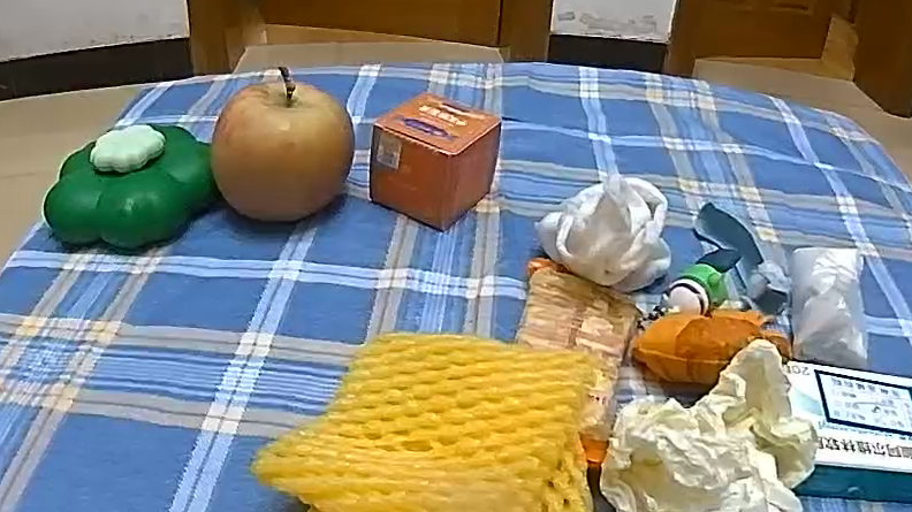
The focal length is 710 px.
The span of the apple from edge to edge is 0.07 metres.
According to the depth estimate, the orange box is 0.31 metres from the camera.
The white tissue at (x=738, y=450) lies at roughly 0.19 metres from the camera.
